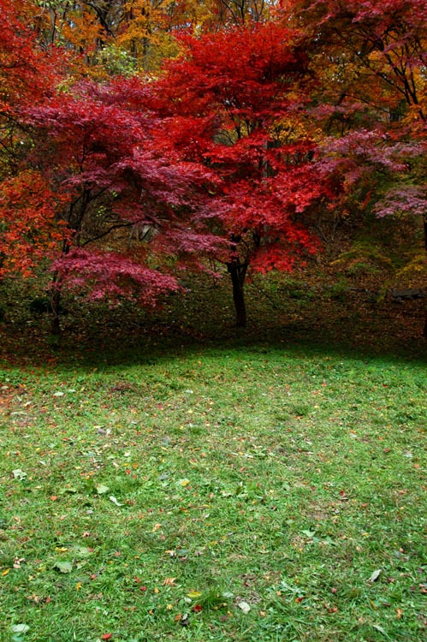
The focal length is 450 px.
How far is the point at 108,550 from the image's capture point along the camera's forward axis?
3.06 m

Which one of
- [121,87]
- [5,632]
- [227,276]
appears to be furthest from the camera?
[227,276]

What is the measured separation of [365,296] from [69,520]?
42.3 ft

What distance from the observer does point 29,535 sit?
10.4 ft

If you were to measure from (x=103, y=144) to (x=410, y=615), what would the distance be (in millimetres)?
7247

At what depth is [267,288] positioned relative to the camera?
1440 cm

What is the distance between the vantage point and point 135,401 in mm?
6188

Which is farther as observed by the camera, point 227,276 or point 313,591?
point 227,276

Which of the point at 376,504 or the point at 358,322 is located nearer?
the point at 376,504

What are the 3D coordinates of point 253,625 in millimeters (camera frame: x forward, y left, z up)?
(2492, -224, -1692)

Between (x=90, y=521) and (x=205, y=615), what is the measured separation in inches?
47.8

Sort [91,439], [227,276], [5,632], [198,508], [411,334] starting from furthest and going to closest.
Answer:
[227,276], [411,334], [91,439], [198,508], [5,632]

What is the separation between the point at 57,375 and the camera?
7.17 m

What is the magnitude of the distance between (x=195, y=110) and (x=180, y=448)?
6859 millimetres

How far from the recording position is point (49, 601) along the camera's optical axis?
2.60 meters

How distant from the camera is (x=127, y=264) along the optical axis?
736 cm

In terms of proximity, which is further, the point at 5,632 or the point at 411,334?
the point at 411,334

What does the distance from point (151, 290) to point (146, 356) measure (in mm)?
1699

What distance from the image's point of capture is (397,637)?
96.3 inches

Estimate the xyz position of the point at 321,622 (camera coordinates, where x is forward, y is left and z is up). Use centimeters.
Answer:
(253, -61, -170)

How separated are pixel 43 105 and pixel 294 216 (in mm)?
4948

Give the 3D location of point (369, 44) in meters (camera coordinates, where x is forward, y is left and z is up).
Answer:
(9.12, -3.17, 5.62)

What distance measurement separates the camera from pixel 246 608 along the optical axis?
2.60 meters
